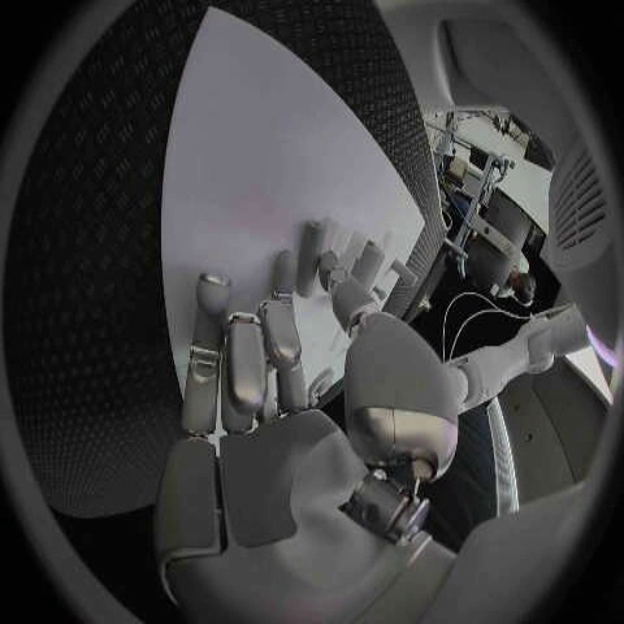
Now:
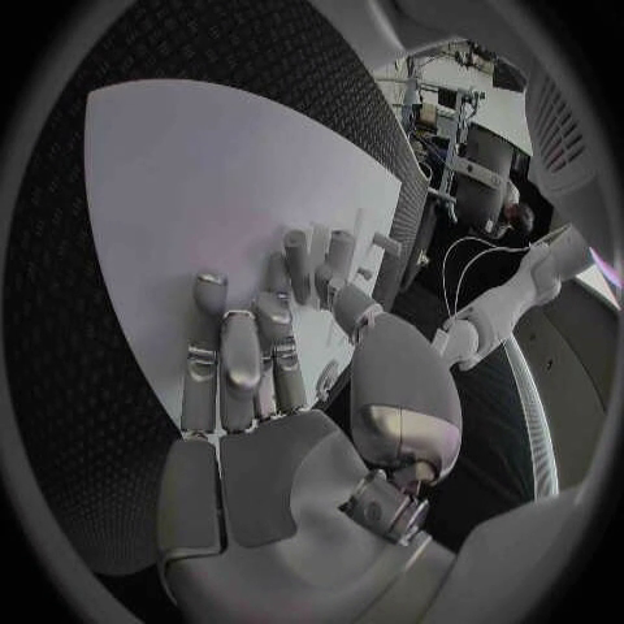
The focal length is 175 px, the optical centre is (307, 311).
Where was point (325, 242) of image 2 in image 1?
[356, 247]
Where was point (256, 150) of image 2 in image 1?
[325, 139]
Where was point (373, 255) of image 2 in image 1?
[389, 279]
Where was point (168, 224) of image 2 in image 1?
[236, 164]
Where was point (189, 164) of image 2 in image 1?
[270, 121]
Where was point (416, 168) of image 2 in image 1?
[439, 212]
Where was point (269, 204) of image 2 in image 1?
[323, 192]
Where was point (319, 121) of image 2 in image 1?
[375, 139]
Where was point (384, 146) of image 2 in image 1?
[418, 182]
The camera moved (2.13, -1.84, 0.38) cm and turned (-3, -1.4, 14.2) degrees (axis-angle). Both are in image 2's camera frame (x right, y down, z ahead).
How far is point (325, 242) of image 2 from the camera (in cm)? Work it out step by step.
In image 1: (356, 247)
Lens distortion: too large to triangulate
Depth ~ 15.1 cm
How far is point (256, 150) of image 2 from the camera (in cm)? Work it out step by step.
In image 1: (325, 139)
Lens distortion: too large to triangulate
Depth ~ 8.5 cm
